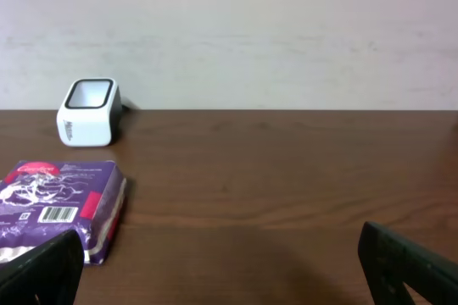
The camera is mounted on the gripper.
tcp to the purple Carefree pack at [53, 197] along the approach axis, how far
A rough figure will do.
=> 16cm
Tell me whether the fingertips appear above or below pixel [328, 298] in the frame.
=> above
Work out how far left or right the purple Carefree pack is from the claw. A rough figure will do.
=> 16cm to the left
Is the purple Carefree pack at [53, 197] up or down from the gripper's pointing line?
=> down
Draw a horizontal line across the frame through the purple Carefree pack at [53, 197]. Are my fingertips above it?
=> no
